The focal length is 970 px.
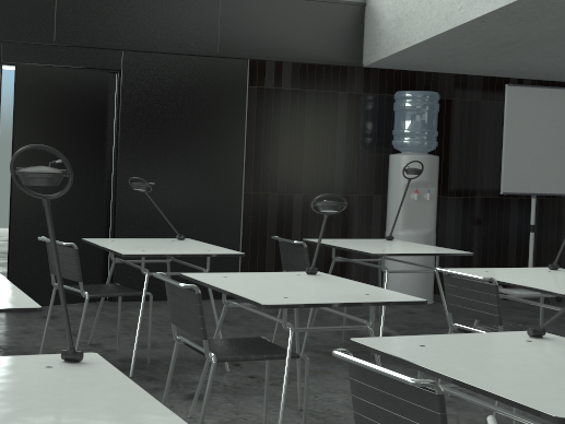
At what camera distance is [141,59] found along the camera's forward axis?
7.52 metres

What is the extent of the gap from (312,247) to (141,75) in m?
2.06

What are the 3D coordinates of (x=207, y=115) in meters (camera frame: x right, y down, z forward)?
(-0.61, -0.78, 7.79)

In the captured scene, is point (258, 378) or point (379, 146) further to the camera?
point (379, 146)

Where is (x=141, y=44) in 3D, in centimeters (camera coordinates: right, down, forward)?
(-110, -131, 749)

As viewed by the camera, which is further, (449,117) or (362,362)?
(449,117)

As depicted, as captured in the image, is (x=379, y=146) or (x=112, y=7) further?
(x=379, y=146)

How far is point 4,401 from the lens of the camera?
6.62ft

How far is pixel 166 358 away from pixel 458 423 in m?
1.80

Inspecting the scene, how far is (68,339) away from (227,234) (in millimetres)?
5559

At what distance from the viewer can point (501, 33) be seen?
24.4ft

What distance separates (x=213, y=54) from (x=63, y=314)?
18.4ft

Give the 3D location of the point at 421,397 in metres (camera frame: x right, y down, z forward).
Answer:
(0.32, 0.43, 2.31)

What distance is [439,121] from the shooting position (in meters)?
8.74

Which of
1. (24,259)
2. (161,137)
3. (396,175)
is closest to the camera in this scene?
(24,259)

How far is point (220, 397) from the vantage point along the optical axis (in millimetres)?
4792

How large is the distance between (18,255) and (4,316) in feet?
1.66

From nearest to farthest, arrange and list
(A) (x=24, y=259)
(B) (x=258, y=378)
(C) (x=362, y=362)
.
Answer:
(C) (x=362, y=362)
(B) (x=258, y=378)
(A) (x=24, y=259)

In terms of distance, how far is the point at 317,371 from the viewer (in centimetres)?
550

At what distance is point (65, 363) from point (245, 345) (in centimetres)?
166

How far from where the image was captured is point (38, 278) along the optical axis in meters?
7.14

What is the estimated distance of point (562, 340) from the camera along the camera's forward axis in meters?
3.09

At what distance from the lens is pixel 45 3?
23.5ft
